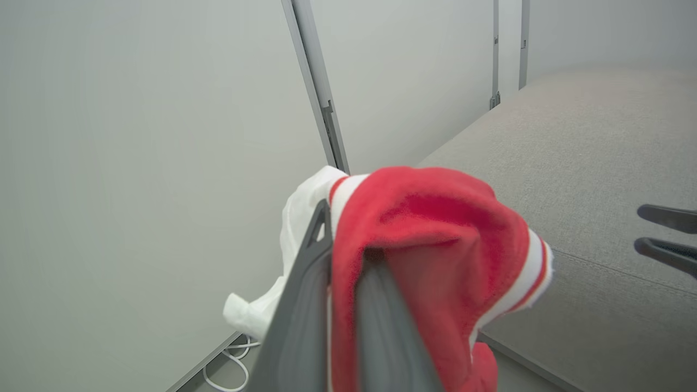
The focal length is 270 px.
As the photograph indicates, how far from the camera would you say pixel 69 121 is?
390 mm

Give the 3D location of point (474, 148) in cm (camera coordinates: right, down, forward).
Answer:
(27.5, -8.3, 57.6)

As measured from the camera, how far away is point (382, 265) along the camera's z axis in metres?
0.073

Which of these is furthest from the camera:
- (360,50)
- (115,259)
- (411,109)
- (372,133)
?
(411,109)

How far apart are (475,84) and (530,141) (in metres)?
0.862

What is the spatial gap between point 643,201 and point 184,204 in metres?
0.746

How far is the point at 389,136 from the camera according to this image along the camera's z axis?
0.924m

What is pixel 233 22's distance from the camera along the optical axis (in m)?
0.521

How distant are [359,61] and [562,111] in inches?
20.79

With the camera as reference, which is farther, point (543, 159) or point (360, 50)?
point (360, 50)

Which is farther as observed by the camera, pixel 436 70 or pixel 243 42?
pixel 436 70

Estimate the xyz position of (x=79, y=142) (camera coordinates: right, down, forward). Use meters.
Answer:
(-0.427, -0.070, 0.403)

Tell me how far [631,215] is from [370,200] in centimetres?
43.0

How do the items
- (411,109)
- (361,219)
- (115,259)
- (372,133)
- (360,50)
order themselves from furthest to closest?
(411,109)
(372,133)
(360,50)
(115,259)
(361,219)

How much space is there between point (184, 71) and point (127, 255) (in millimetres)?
356

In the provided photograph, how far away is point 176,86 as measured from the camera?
18.89 inches

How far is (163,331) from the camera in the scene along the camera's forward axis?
544mm

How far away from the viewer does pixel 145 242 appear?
0.493 meters

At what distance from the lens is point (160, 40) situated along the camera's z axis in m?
0.449

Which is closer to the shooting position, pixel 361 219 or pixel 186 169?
pixel 361 219

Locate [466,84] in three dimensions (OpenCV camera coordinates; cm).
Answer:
(54.2, -46.8, 120.2)

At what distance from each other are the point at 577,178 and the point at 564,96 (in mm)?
434

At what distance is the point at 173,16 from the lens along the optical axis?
1.487ft
